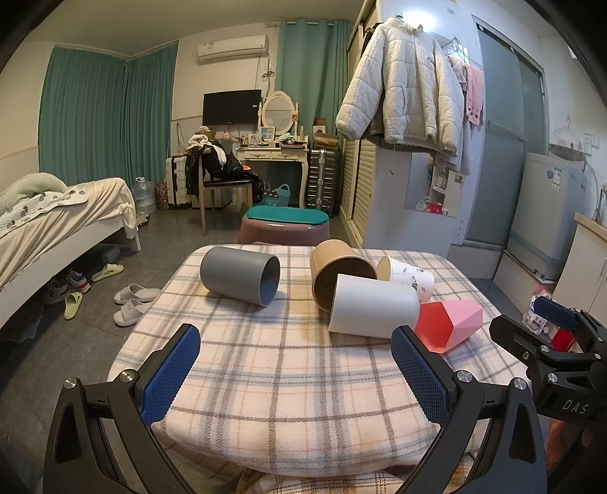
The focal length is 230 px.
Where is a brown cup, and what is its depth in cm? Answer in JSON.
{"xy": [340, 256], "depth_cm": 28.6}
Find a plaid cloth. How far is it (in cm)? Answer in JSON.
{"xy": [273, 372], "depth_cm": 22.5}
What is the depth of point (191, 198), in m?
2.554
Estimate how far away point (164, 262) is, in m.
1.445
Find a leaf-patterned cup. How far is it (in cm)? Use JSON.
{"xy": [408, 277], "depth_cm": 30.3}
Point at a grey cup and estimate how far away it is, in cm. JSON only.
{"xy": [240, 274], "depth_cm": 29.8}
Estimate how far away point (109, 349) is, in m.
0.733
